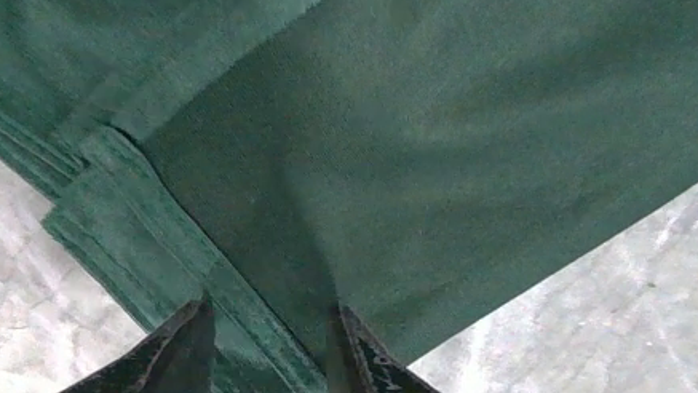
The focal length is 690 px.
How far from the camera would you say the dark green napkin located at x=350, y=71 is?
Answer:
5.3 in
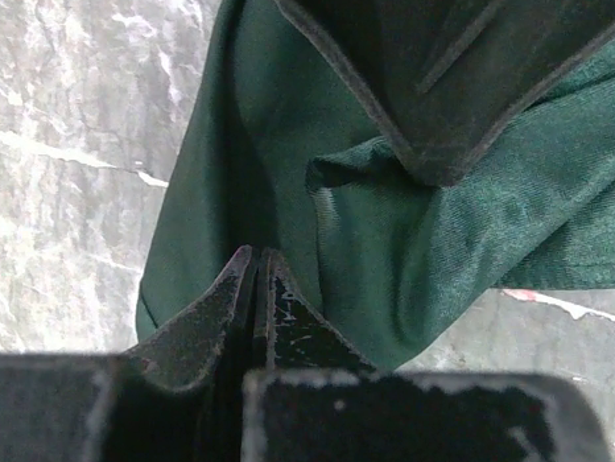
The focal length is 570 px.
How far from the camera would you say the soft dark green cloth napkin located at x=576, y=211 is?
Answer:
5.6 in
